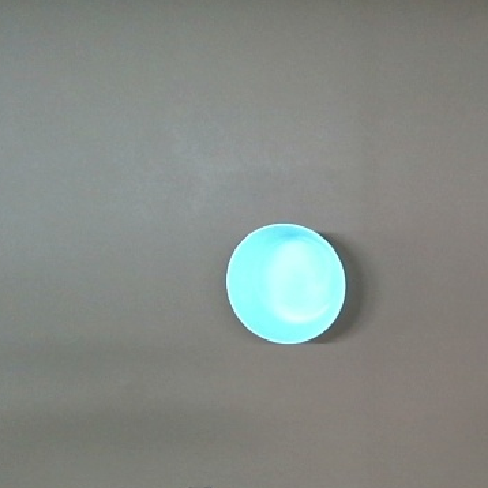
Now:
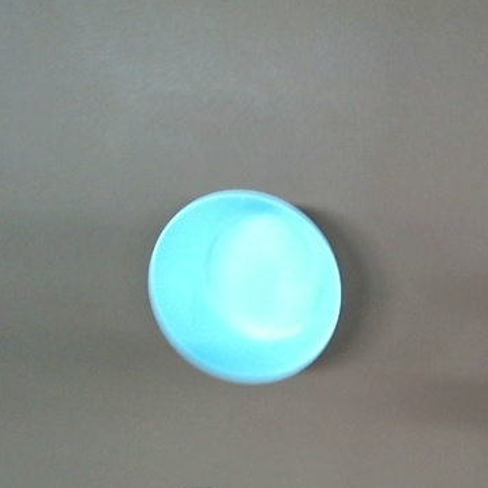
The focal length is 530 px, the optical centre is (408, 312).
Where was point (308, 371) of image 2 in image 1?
[325, 339]
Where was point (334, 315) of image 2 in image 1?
[341, 299]
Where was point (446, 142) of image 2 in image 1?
[403, 182]
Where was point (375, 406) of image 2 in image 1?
[377, 362]
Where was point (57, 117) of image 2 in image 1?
[163, 195]
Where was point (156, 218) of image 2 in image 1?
[225, 251]
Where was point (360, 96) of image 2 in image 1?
[347, 160]
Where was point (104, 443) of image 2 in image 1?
[196, 409]
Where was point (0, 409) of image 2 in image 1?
[127, 391]
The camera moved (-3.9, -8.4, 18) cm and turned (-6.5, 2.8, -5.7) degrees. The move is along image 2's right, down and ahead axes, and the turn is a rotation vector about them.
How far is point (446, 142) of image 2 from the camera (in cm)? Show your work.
In image 1: (403, 182)
Lens distortion: small
With the camera's turn undone = (403, 182) rotated by (6.5, -2.8, 5.7) degrees = (393, 115)
Parallax in x = 393 − 446 = -53 px
Pixels from centre = 393 − 408 = -15 px
Depth = (focal length × move right − pixels from centre × move ahead) / parallax = (530 × (-3.9) − (-15) × 18) / (-53) = (-2067 − (-270)) / (-53) = -1797 / (-53) = 33.9 cm
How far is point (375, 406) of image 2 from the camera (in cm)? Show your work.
In image 1: (377, 362)
Lens distortion: small
With the camera's turn undone = (377, 362) rotated by (6.5, -2.8, 5.7) degrees = (349, 297)
Parallax in y = 297 − 406 = -109 px
Pixels from centre = 297 − 312 = -15 px
Depth = (focal length × move down − pixels from centre × move ahead) / parallax = (530 × (-8.4) − (-15) × 18) / (-109) = (-4452 − (-270)) / (-109) = -4182 / (-109) = 38.4 cm
